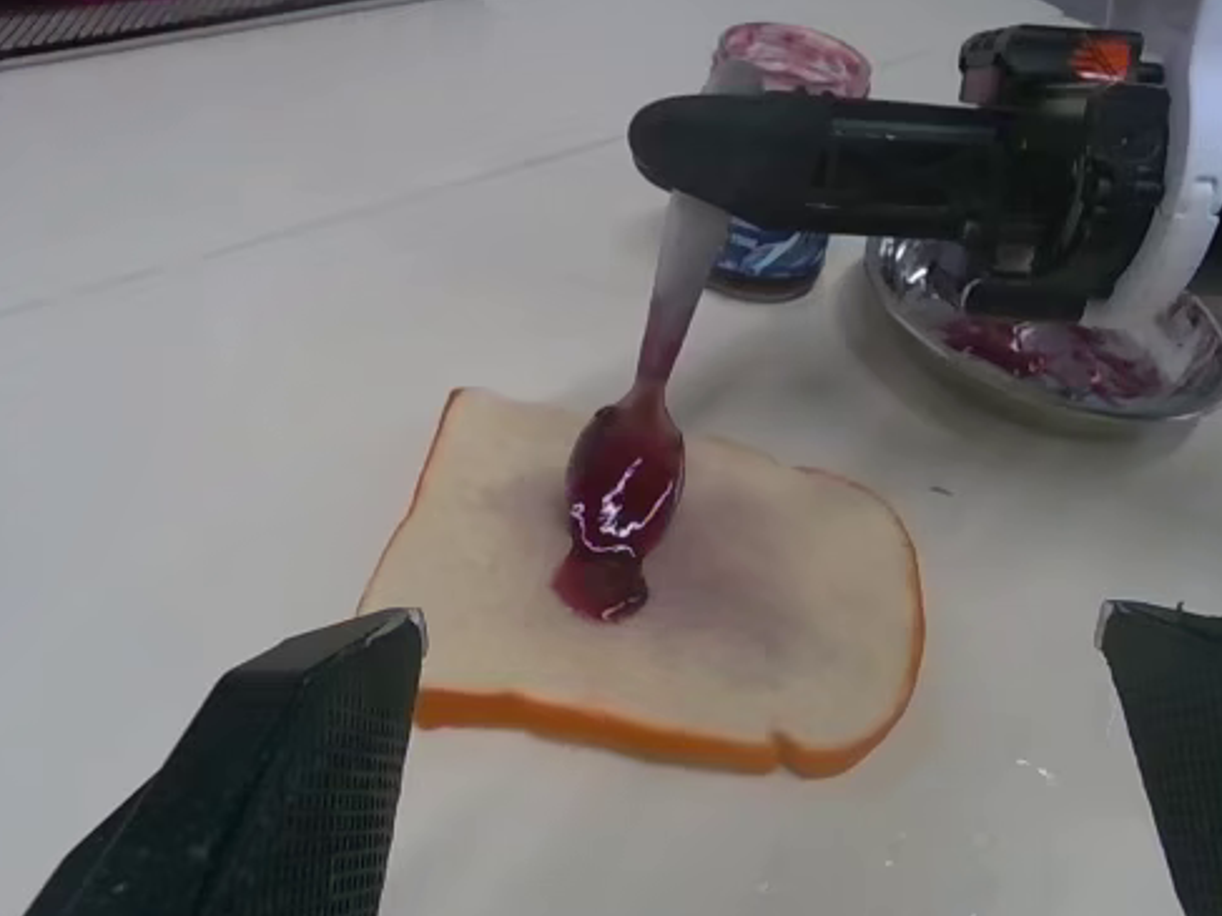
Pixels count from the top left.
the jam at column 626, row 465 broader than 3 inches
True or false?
false
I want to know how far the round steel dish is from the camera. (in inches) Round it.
15 inches
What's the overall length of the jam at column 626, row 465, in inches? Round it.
2 inches
